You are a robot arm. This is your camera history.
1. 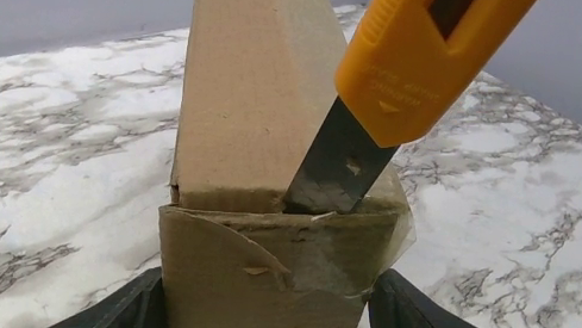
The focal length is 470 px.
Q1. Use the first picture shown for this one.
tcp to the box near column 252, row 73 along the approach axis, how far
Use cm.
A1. about 5.8cm

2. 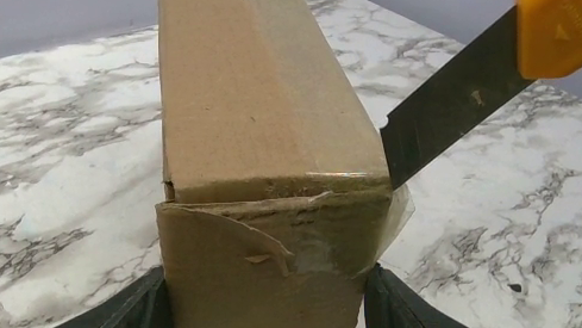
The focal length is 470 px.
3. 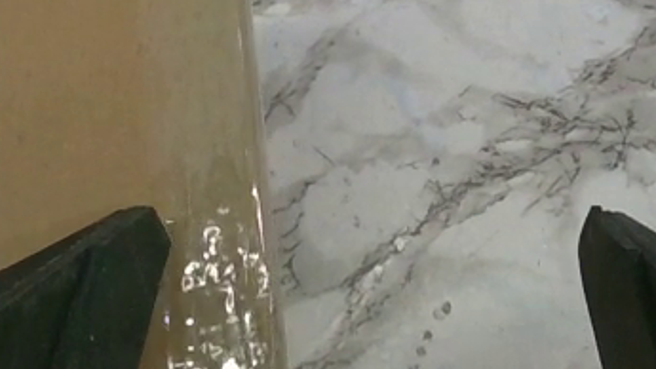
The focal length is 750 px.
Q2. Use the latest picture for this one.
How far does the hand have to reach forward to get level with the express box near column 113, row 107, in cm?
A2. about 3.1cm

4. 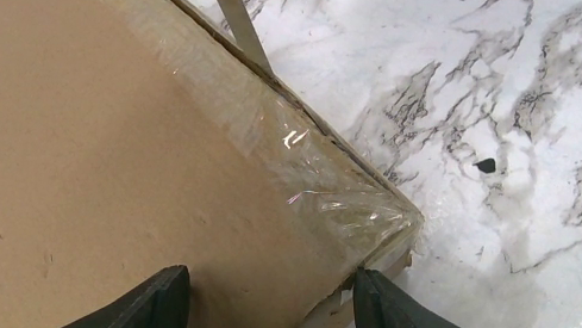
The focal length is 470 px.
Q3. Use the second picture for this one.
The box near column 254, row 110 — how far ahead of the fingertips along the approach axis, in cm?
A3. about 3.4cm

